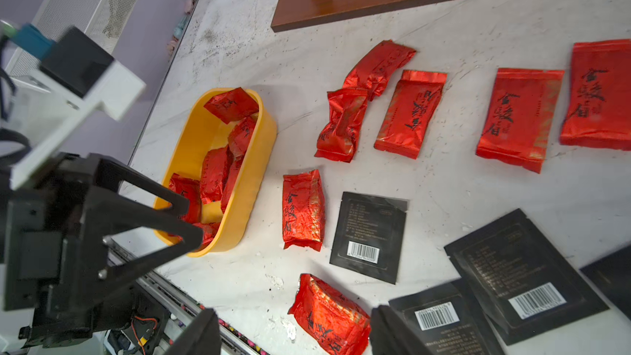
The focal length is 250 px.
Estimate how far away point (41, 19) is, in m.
0.477
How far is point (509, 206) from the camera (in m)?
0.247
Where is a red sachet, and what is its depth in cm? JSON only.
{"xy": [330, 316], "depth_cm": 27.2}
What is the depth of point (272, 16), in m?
0.507
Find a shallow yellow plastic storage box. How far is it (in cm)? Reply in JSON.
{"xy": [205, 133], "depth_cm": 45.5}
